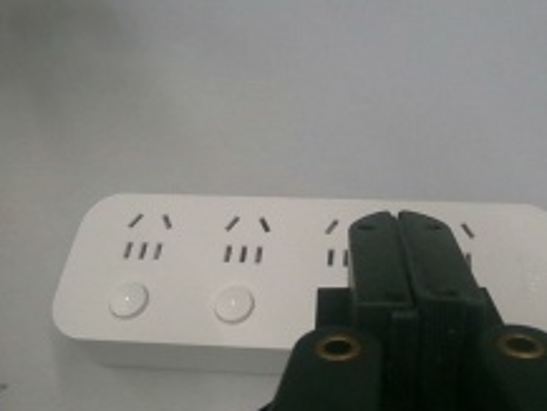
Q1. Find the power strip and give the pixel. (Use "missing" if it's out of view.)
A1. (x=215, y=281)

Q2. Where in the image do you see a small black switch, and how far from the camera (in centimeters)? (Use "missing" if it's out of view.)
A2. missing

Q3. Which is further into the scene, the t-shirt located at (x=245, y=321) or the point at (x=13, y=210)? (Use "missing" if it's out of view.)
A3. missing

